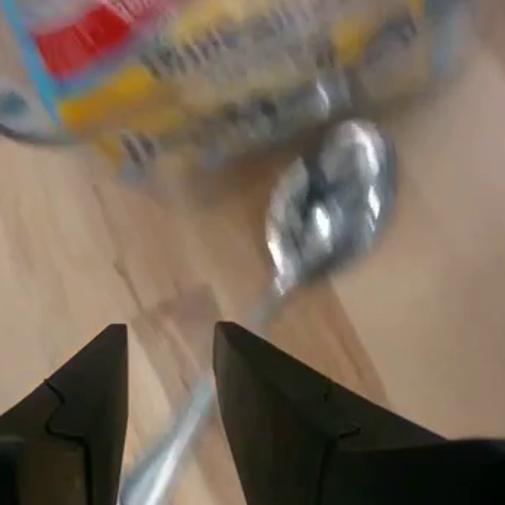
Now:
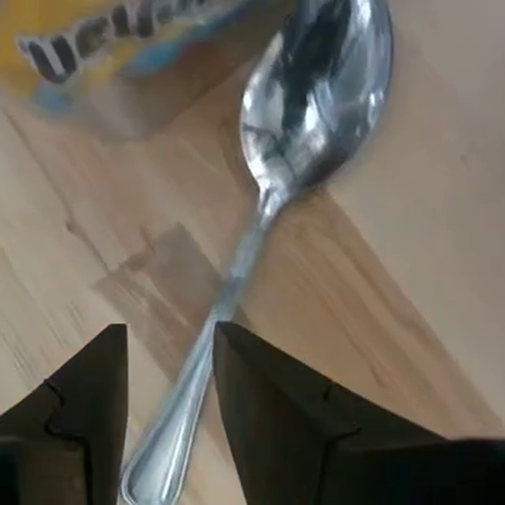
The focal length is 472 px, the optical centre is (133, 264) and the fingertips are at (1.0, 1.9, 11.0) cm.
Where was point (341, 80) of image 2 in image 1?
[347, 201]
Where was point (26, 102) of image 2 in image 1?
[107, 170]
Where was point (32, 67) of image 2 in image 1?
[122, 150]
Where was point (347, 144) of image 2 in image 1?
[348, 248]
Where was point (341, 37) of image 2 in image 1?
[351, 170]
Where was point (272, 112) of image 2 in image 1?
[294, 213]
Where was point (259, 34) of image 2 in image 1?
[290, 153]
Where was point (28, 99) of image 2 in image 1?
[110, 169]
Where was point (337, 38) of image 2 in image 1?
[347, 170]
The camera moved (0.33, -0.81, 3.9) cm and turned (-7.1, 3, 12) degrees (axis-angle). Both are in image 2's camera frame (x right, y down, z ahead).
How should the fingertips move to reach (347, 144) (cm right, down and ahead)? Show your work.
In image 1: (348, 248)
Lens distortion: small
With the camera's turn undone = (348, 248) rotated by (7.1, -3, -12) degrees = (308, 148)
Disparity in x = 308 − 347 = -39 px
Pixels from centre = 308 − 133 = 175 px
Depth = (focal length × move right − pixels from centre × move ahead) / disparity = (472 × 0.33 − 175 × 3.9) / (-39) = (155.76 − 682.5) / (-39) = -526.74 / (-39) = 13.5 cm
Right of the camera = (x − centre x) × depth / focal length = (347 − 133) × 13.5 / 472 = 6.1 cm
Down from the camera = (y − centre y) × depth / focal length = (144 − 264) × 13.5 / 472 = -3.4 cm
Offset = (right, down, depth) − fingertips = (6.1, -3.4, 13.5) − (1.0, 1.9, 11.0) = (5.1, -5.3, 2.5) cm
Between the fingers? no
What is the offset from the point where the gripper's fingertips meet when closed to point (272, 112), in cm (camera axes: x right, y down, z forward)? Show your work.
In image 1: (294, 213)
Lens distortion: small
With the camera's turn undone = (294, 213) rotated by (7.1, -3, -12) degrees = (250, 124)
Disparity in x = 250 − 272 = -22 px
Pixels from centre = 250 − 133 = 117 px
Depth = (focal length × move right − pixels from centre × move ahead) / disparity = (472 × 0.33 − 117 × 3.9) / (-22) = (155.76 − 456.3) / (-22) = -300.54 / (-22) = 13.7 cm
Right of the camera = (x − centre x) × depth / focal length = (272 − 133) × 13.7 / 472 = 4.0 cm
Down from the camera = (y − centre y) × depth / focal length = (112 − 264) × 13.7 / 472 = -4.4 cm
Offset = (right, down, depth) − fingertips = (4.0, -4.4, 13.7) − (1.0, 1.9, 11.0) = (3.0, -6.3, 2.7) cm
Between the fingers? no
